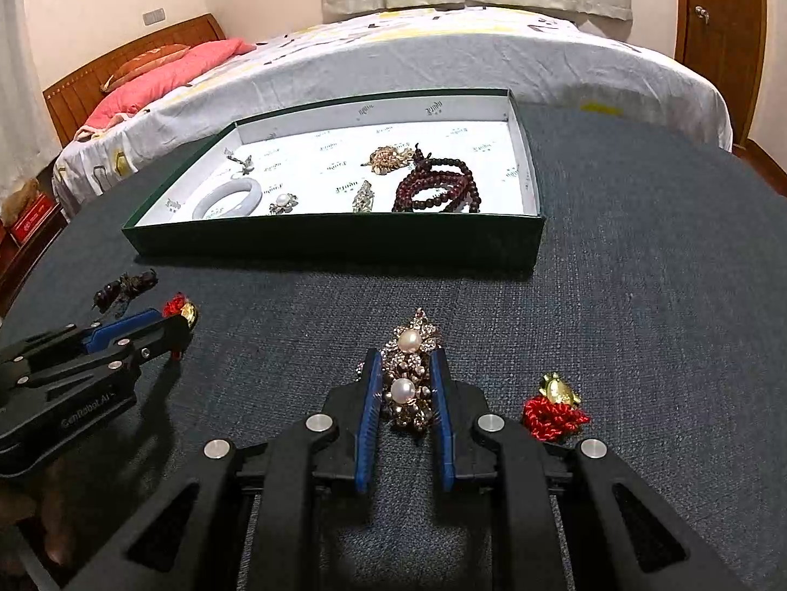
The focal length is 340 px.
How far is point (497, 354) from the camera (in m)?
0.141
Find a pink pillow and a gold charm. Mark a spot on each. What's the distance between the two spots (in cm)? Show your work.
Pink pillow: at (160, 76), depth ≈ 88.4 cm
Gold charm: at (407, 353), depth ≈ 12.5 cm
Difference across the image ≈ 128.5 cm
Depth difference = 88.4 - 12.5 = 75.9 cm
Straight-line distance = sqrt(difference across the image^2 + depth difference^2) = sqrt(128.5^2 + 75.9^2) = 149.2 cm
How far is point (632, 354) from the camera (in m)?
0.128
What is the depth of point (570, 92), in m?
0.392
